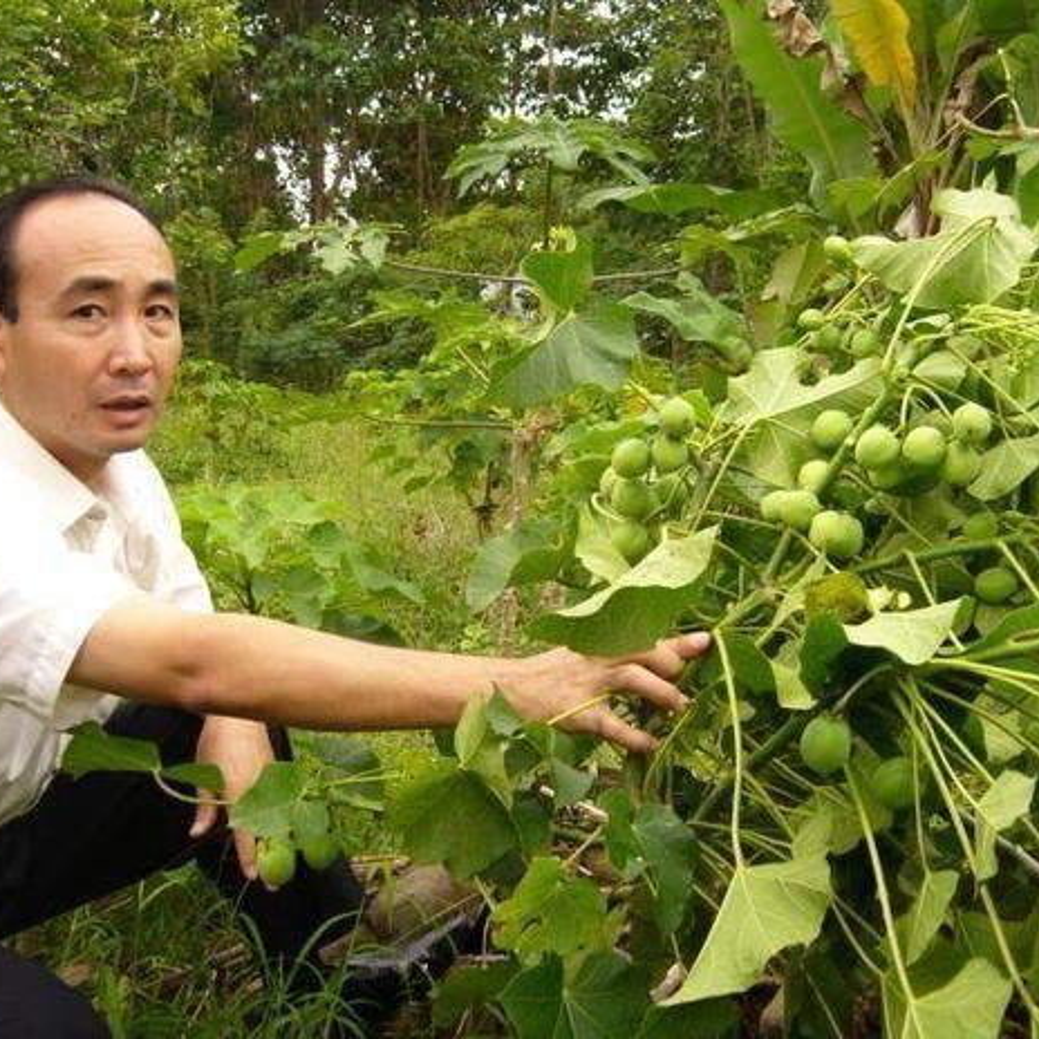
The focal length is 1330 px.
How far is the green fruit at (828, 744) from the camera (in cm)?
117.3
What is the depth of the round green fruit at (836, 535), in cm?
123.6
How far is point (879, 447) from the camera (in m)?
1.233
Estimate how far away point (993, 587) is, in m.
1.341
